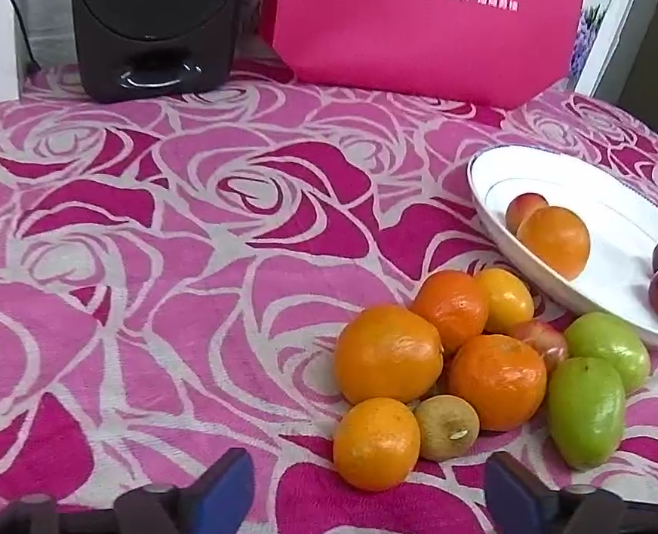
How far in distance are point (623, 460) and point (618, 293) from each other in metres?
0.137

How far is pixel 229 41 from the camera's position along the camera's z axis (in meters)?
0.400

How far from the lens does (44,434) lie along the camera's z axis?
6.85 inches

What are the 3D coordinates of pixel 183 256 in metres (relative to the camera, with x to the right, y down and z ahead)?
(-0.070, -0.006, 0.267)

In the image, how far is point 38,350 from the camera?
20.2 cm

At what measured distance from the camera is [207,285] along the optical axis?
9.91 inches

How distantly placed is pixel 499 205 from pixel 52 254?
0.268m

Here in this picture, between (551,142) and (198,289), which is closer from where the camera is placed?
(198,289)

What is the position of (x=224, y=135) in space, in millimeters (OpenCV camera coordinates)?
(-70, -89, 366)

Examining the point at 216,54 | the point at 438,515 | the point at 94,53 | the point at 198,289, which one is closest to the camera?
the point at 438,515

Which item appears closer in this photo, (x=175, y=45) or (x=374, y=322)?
(x=374, y=322)

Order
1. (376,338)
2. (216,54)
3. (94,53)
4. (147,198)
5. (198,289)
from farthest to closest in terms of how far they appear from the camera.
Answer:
1. (216,54)
2. (94,53)
3. (147,198)
4. (198,289)
5. (376,338)

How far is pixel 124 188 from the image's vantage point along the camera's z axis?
30.3 cm

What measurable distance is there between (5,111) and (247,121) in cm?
18.4

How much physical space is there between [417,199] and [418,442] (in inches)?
7.50

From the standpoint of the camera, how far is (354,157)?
372mm

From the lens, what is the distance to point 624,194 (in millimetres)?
397

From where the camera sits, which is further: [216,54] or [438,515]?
[216,54]

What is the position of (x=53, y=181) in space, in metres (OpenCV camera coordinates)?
(-0.159, -0.053, 0.295)

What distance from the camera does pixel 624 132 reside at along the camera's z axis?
566 mm

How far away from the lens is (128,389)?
7.78 inches

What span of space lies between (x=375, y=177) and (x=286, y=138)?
2.71 inches

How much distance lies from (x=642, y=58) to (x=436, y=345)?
225.4 centimetres
